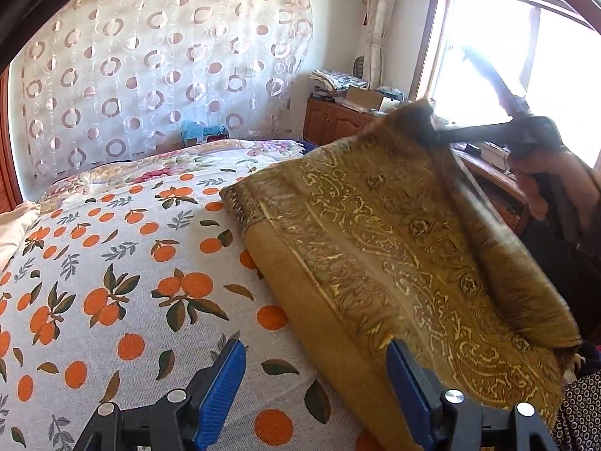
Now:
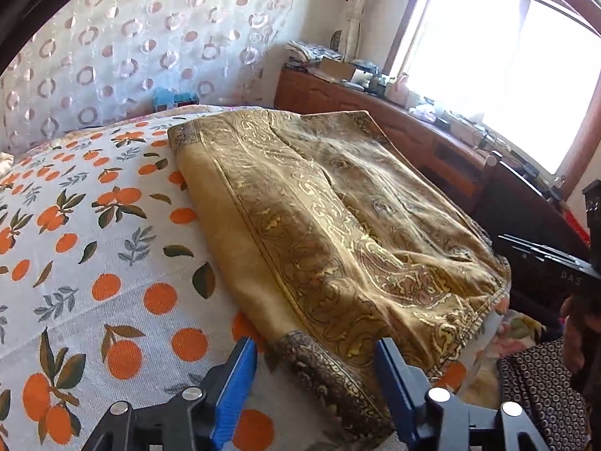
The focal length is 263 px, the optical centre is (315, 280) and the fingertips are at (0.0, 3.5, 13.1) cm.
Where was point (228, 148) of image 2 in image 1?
[299, 223]
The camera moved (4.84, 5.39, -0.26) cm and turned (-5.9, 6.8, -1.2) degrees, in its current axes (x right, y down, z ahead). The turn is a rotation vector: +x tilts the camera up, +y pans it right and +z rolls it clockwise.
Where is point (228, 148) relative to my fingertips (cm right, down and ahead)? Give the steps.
In image 1: (299, 223)
Lens distortion: too large to triangulate
Depth by eye ≈ 20.4 cm
Right of the camera ≈ -7.8 cm
Down from the camera ≈ -11.8 cm
From the fingertips = (right, down, depth) − fingertips = (-7.8, -11.8, 20.4) − (0.0, 3.5, 13.1) = (-7.8, -15.3, 7.3) cm
Is that point where the fingertips would close? no
